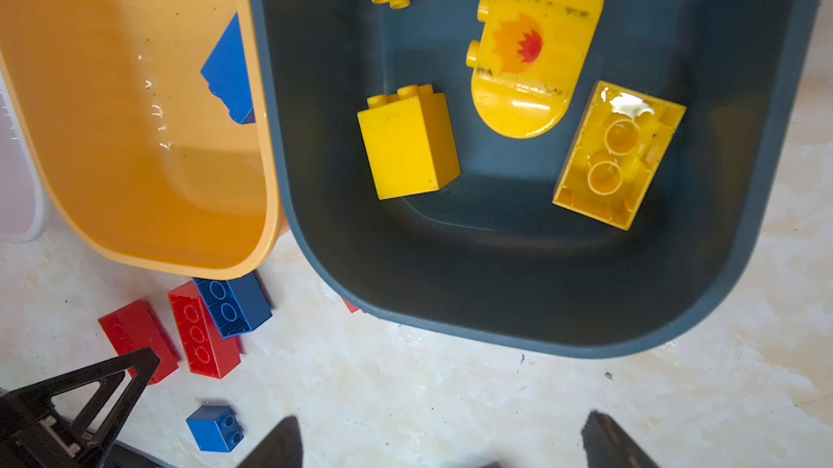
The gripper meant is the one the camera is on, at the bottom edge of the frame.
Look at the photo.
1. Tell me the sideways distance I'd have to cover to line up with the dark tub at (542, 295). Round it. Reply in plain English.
Maybe 4 cm to the right.
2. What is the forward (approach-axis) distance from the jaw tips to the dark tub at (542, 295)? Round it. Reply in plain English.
I'd say 7 cm.
